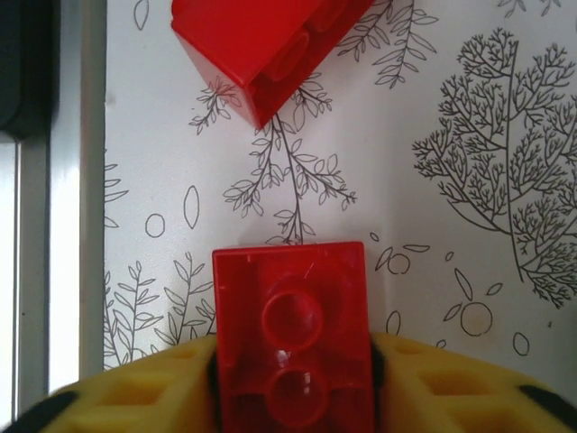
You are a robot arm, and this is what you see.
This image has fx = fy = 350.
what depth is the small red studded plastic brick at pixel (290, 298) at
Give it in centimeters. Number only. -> 7.6
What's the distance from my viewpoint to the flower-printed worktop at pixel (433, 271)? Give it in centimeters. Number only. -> 9.5
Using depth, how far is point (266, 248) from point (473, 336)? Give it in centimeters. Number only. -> 6.2
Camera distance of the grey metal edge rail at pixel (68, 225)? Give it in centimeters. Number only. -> 9.6
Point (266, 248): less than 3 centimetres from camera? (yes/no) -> No.
